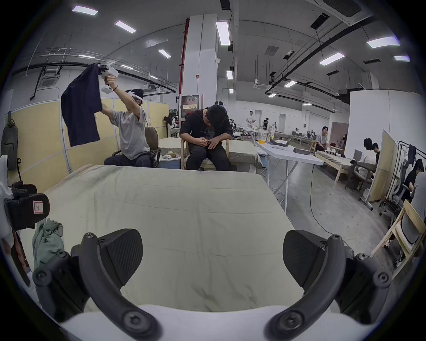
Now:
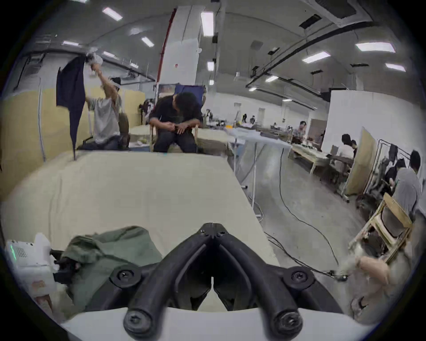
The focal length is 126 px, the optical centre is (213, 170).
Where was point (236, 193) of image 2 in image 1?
[279, 215]
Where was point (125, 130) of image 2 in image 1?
[154, 144]
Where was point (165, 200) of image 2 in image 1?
[215, 225]
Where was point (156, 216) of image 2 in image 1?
[211, 243]
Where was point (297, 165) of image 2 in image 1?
[322, 173]
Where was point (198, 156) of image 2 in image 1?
[234, 174]
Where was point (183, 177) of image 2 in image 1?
[226, 199]
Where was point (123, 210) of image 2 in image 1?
[175, 237]
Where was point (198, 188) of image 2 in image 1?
[243, 211]
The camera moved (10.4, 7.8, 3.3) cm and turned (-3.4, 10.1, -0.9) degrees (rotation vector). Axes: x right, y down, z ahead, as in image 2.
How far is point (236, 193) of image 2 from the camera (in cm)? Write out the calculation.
Same point in image 1: (279, 215)
Lens distortion: too large to triangulate
Depth by eye ≈ 55.2 cm
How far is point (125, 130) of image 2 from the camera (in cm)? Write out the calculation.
Same point in image 1: (154, 144)
Lens distortion: too large to triangulate
Depth by eye ≈ 119.5 cm
